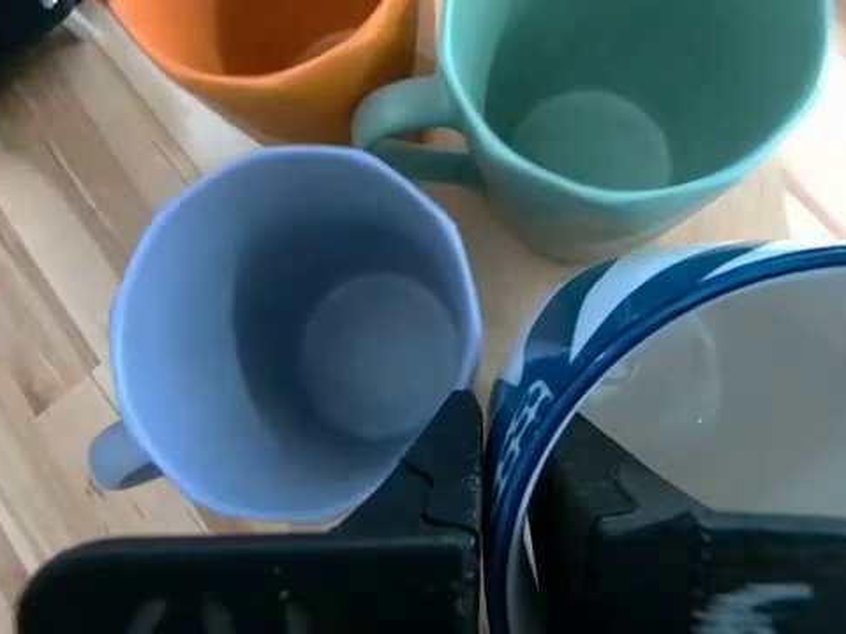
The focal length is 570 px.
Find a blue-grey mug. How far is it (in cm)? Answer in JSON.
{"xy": [295, 328], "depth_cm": 21.1}
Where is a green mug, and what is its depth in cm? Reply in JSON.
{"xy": [619, 103], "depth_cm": 22.4}
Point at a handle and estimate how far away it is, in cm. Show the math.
Pixel: (122, 467)
Edge pixels: (97, 435), (134, 484)
Apparent size = √((134 − 97)² + (484 − 435)²) = 61 px
Real size ≈ 1.6 cm
Depth = focal length × real size / apparent size = 570 × 1.6 / 61 = 15.0 cm
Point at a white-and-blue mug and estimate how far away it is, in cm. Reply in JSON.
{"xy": [779, 363], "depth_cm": 11.6}
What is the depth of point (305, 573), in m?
0.035
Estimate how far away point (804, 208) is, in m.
0.257
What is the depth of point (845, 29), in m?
0.265
